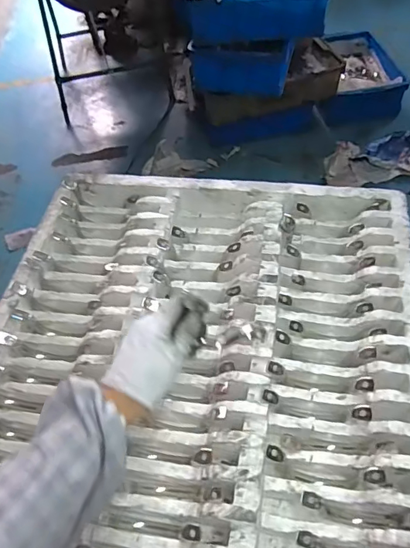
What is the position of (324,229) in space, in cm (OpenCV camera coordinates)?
(18.1, -6.7, 69.0)

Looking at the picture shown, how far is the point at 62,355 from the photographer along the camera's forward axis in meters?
0.607

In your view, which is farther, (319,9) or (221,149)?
(221,149)

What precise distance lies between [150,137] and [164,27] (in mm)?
911

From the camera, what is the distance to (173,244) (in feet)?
2.241

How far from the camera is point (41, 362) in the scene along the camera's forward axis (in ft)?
1.974

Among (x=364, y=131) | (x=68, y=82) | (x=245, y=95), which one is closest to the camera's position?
(x=245, y=95)

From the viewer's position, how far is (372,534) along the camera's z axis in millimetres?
449

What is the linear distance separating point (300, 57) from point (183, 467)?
1774 millimetres

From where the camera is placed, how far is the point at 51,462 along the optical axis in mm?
392

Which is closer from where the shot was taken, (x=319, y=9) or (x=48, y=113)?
(x=319, y=9)

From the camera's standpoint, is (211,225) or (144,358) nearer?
(144,358)

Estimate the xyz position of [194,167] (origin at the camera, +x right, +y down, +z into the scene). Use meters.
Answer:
(-0.041, -0.423, 1.809)

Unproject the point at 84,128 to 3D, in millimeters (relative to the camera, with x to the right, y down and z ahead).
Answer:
(-553, -666, 2084)

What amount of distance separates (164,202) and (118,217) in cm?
8.9

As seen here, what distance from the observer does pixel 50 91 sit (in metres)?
2.211

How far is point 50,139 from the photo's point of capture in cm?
204.7

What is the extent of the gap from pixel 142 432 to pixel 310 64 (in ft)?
5.507

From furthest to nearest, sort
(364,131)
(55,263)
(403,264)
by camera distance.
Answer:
(364,131) → (55,263) → (403,264)

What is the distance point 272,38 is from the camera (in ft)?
5.151

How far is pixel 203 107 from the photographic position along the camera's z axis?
71.24 inches

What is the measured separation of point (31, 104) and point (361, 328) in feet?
6.808

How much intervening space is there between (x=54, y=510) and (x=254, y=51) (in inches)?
63.47
